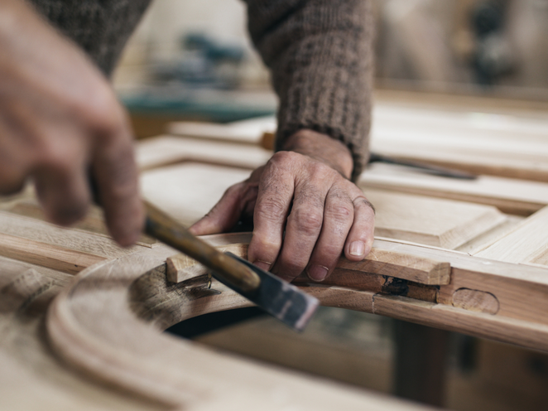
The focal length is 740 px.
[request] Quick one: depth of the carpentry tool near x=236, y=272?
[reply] 21.5 inches
